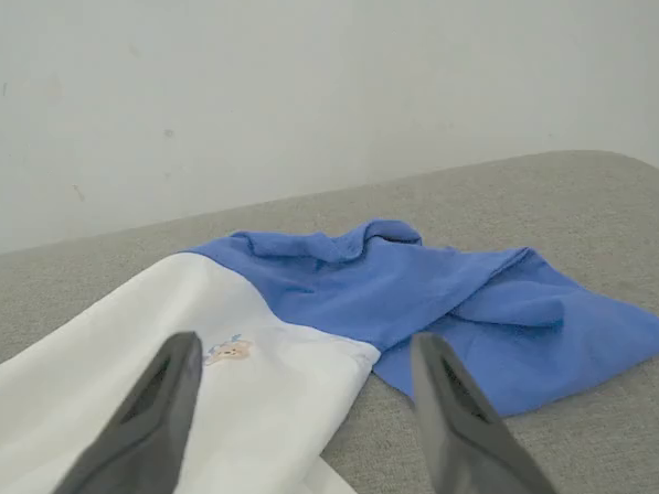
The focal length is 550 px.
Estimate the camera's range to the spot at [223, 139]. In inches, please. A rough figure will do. about 25 inches
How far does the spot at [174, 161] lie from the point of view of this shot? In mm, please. about 634 millimeters
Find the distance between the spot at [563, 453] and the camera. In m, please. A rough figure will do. about 0.23 meters
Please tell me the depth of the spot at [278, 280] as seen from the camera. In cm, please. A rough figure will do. about 32 centimeters
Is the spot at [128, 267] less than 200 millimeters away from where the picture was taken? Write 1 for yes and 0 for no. 0
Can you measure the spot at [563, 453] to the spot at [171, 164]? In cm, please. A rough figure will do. about 53 centimeters
